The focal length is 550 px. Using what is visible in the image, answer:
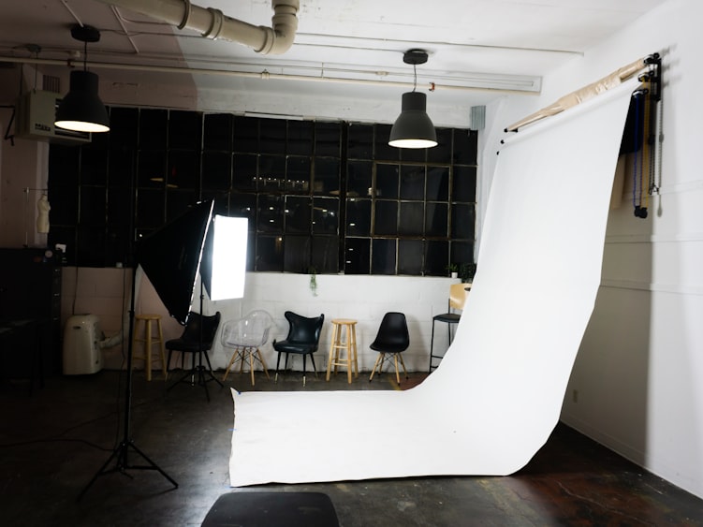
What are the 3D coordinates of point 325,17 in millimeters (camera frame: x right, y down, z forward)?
(-192, -1807, 4007)

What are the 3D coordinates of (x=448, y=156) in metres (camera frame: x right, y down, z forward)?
(1.16, -1.27, 6.51)

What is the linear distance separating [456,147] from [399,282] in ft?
5.79

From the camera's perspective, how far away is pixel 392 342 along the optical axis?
5.91m

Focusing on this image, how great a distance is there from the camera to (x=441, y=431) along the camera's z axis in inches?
164

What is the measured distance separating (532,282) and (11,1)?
4.29 meters

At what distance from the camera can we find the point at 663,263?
3518 mm

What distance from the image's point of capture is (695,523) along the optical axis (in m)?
2.84

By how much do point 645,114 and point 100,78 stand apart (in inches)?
203

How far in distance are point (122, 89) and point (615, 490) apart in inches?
230

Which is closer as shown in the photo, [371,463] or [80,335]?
[371,463]

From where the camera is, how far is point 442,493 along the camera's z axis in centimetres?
316

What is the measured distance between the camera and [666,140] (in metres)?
3.53

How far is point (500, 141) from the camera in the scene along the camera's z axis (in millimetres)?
5728

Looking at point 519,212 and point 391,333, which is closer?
point 519,212

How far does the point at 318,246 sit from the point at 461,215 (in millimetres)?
1739

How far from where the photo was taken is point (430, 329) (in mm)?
6306

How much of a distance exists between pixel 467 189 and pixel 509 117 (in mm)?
1056

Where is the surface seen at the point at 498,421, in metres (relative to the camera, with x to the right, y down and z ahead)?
(1.06, 1.14, 3.94)

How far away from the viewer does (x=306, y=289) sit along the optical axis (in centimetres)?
618

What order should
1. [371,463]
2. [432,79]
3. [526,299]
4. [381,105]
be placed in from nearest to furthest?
[371,463] → [526,299] → [432,79] → [381,105]

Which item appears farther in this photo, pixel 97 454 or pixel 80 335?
pixel 80 335

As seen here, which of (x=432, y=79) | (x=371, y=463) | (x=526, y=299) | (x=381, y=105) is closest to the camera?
(x=371, y=463)
